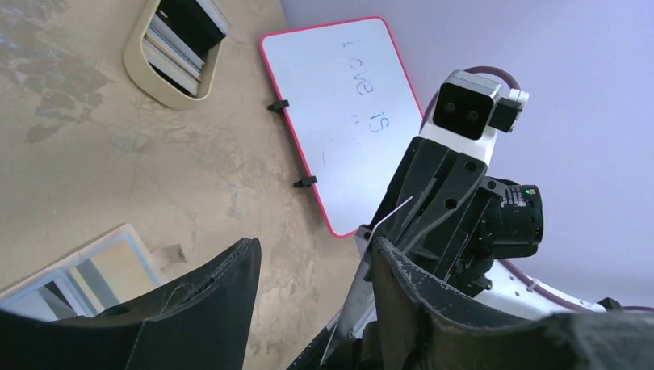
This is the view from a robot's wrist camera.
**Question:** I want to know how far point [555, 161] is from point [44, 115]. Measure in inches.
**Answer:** Close to 31.1 in.

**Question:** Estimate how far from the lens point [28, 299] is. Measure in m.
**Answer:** That's 0.283 m.

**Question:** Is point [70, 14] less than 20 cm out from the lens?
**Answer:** no

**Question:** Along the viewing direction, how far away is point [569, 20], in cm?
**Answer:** Around 60.6 cm.

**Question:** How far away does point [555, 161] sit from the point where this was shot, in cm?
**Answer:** The camera is 66.7 cm from point [555, 161].

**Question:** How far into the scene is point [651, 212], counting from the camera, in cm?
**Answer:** 61.3 cm, roughly.

